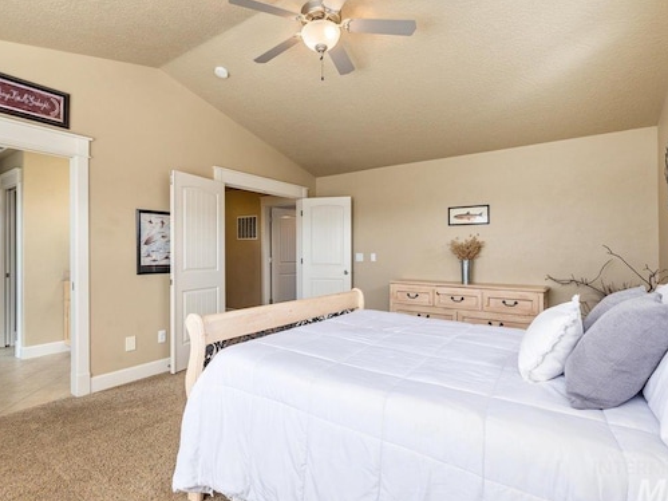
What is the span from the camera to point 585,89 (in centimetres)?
301

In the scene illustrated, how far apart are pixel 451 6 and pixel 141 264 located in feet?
10.7

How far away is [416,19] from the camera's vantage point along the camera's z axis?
2525 millimetres

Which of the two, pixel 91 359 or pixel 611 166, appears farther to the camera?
pixel 611 166

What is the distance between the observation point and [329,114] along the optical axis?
3.80m

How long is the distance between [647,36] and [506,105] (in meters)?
1.02

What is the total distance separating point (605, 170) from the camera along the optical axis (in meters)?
3.60

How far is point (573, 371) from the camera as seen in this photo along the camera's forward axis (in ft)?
3.70

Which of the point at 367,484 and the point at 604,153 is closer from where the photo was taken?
the point at 367,484

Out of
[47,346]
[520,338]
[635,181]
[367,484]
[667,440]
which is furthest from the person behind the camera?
[47,346]

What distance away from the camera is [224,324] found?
1.80m

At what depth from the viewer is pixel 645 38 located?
2.44 meters

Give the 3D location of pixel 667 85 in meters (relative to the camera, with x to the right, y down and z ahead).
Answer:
(2.58, -1.28, 2.85)

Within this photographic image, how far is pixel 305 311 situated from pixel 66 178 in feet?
12.7

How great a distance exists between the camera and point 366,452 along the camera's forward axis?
118 cm

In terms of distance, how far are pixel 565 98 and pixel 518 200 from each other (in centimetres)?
115

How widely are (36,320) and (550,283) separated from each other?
577 centimetres

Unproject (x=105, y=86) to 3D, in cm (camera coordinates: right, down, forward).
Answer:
(-201, -143, 315)

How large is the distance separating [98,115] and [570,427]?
3.80m

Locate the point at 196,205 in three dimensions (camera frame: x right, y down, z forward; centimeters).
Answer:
(-140, -45, 365)

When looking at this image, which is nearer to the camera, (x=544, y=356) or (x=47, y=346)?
(x=544, y=356)

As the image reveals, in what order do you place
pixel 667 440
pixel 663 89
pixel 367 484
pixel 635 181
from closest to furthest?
pixel 667 440 → pixel 367 484 → pixel 663 89 → pixel 635 181

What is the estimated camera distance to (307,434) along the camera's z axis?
1.30 metres
